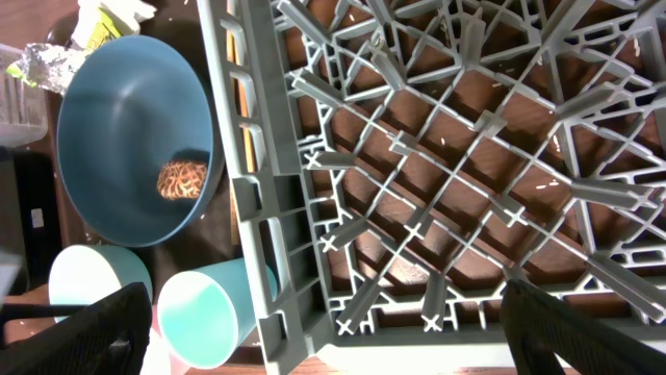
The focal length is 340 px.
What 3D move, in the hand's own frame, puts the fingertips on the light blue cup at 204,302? Left: 11.0 cm; down: 14.3 cm; forward: 15.2 cm.
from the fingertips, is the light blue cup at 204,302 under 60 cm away Yes.
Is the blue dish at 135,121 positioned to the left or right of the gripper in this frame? left
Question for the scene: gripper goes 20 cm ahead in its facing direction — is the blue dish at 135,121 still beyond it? Yes.
